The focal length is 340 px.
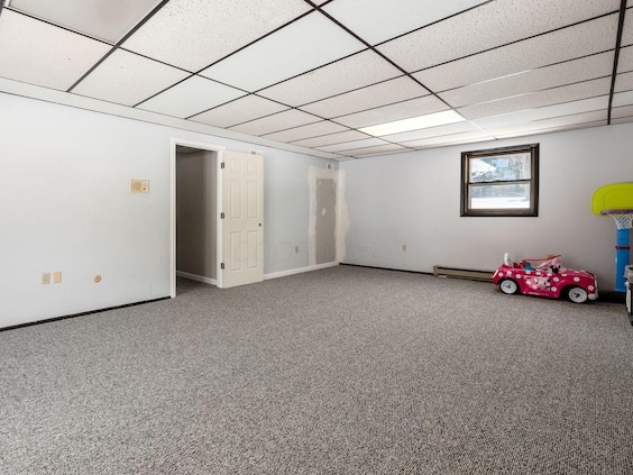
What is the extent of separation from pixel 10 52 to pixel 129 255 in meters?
2.25

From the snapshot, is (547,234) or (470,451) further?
(547,234)

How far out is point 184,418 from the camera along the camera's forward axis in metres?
1.81

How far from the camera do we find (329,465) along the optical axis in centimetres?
148

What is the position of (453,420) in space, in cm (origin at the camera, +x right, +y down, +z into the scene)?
(73, 98, 183)

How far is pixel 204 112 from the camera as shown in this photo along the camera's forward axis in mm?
3907

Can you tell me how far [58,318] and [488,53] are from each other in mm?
4591

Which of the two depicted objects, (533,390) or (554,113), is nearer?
(533,390)

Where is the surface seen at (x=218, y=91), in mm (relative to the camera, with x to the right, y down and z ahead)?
(-925, -1362, 3241)

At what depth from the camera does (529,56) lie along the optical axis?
8.62ft

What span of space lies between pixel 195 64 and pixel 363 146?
143 inches

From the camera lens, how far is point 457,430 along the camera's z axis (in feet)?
5.73

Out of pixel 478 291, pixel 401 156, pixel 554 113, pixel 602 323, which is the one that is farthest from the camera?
pixel 401 156

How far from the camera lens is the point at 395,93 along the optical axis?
3369mm

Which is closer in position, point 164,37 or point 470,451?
point 470,451

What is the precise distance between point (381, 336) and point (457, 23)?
2.40m

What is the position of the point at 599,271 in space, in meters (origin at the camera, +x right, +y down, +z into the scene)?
(3.82, 0.46, 4.78)

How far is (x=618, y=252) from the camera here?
173 inches

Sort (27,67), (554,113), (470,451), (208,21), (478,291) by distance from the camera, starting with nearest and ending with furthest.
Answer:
(470,451) < (208,21) < (27,67) < (554,113) < (478,291)

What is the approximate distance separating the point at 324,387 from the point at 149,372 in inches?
48.9

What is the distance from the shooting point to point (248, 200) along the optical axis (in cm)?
538

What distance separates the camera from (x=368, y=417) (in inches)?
73.0

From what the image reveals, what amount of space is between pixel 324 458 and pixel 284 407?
474 mm
